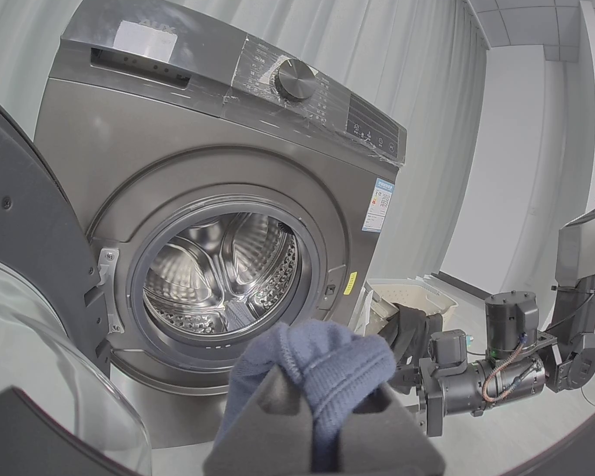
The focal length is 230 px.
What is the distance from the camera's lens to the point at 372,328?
2.584ft

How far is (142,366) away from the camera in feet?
1.048

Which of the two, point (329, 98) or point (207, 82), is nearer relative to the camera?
point (207, 82)

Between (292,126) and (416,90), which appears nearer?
(292,126)

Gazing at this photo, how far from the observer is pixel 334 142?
1.104 ft

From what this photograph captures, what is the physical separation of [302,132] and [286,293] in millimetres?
342

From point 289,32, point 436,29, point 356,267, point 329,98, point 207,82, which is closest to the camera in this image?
point 207,82

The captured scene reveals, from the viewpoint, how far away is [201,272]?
0.624 meters

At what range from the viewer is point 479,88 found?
5.229 feet

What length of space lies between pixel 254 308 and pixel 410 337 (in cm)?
50.2

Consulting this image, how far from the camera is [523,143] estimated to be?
4.717 feet

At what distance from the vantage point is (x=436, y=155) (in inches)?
58.47

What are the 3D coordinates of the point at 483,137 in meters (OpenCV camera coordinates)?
(1.964, -1.013, 1.754)

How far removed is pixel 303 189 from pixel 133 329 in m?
0.341

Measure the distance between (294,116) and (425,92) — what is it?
1.496 meters

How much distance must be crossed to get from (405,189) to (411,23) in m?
1.140

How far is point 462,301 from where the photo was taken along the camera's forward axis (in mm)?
1765

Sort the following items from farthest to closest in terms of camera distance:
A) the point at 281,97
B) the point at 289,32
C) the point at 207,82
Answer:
the point at 289,32
the point at 281,97
the point at 207,82

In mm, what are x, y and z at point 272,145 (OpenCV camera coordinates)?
(-36, -125, 294)

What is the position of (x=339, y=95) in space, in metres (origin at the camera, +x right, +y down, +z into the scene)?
(0.064, -0.228, 0.315)

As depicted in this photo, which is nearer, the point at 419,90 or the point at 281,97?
the point at 281,97

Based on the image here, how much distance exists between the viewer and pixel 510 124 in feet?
4.957

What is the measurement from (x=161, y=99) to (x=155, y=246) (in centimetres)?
17.8
